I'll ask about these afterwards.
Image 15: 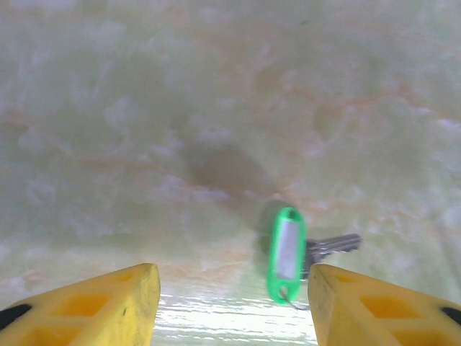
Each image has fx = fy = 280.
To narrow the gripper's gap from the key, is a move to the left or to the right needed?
Right
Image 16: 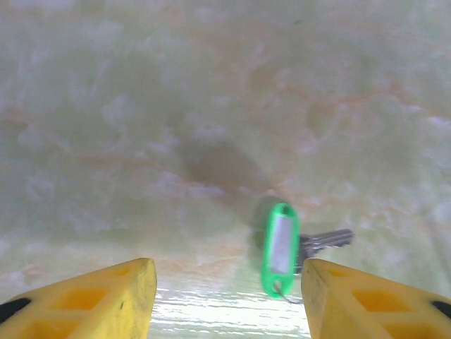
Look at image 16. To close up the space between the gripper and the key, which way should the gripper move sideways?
Right
